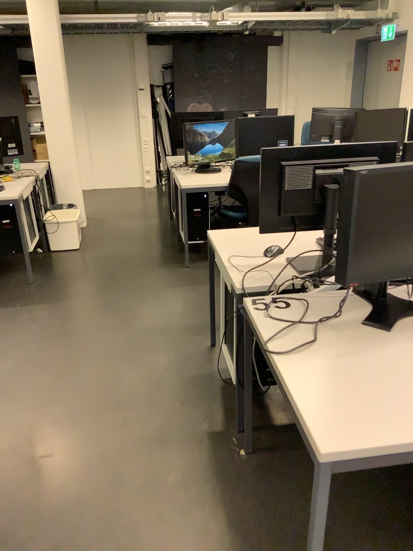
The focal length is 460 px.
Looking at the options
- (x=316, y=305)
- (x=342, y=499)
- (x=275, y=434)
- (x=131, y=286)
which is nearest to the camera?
(x=316, y=305)

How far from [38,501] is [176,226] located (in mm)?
2656

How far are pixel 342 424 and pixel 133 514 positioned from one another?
1.02 meters

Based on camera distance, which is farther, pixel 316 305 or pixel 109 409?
pixel 109 409

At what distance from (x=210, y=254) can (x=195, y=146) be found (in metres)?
1.82

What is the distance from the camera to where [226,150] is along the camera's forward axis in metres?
4.27

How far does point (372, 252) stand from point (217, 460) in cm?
110

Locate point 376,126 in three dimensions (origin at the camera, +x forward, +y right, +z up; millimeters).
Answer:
(4516, 1688, 1407)

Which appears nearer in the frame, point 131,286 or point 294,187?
point 294,187

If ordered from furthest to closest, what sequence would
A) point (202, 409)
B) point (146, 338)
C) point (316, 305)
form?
point (146, 338)
point (202, 409)
point (316, 305)

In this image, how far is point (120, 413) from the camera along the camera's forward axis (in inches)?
87.9

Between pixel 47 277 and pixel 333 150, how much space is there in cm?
278

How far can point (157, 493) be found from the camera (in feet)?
5.85

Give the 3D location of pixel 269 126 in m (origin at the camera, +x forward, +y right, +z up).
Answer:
(4.30, 0.59, 1.34)

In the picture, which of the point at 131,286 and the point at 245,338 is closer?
the point at 245,338

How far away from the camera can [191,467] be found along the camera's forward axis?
190 cm

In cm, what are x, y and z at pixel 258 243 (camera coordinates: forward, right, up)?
(229, 26, 13)

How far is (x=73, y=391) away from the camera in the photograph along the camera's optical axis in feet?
7.86

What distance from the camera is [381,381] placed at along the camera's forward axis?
1.23 metres

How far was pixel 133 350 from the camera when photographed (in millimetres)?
2764

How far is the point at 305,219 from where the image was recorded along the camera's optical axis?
1923 millimetres

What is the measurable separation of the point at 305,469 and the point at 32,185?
3433mm

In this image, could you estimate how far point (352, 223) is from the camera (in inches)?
54.7
